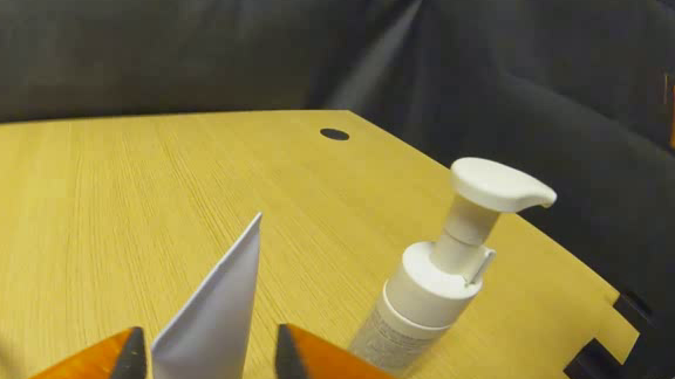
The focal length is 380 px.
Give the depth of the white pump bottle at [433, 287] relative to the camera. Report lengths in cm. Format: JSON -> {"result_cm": 17.3}
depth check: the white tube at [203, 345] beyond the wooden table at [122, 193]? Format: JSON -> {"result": false}
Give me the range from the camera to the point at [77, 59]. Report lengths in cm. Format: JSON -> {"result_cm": 46.0}
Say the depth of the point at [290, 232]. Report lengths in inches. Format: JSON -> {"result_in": 14.9}
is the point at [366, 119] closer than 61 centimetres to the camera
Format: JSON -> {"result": false}
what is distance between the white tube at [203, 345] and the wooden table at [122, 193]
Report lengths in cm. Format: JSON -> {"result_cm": 32.9}
